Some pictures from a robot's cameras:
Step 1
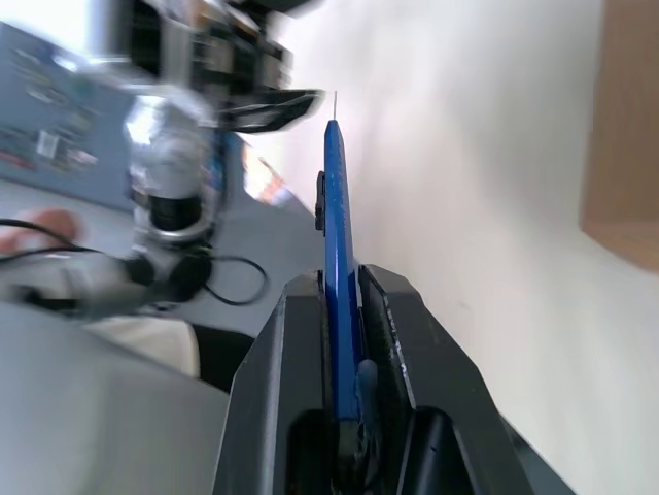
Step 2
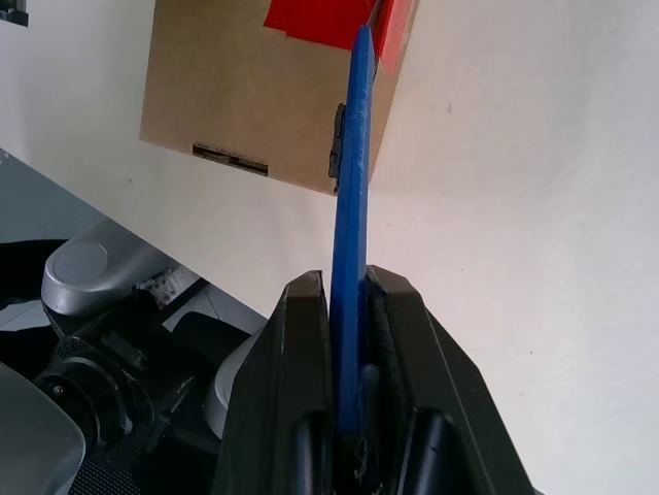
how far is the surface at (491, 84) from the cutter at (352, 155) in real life About 4.7 inches
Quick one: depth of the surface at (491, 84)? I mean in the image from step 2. About 6.9 inches
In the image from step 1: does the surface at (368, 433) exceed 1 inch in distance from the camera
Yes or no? Yes
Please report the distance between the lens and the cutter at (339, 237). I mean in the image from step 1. About 3.7 inches
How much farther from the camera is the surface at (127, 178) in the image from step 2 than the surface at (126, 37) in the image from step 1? 3.3 inches
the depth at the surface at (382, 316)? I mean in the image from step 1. About 2.8 inches
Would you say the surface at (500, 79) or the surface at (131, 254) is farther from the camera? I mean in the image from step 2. The surface at (131, 254)
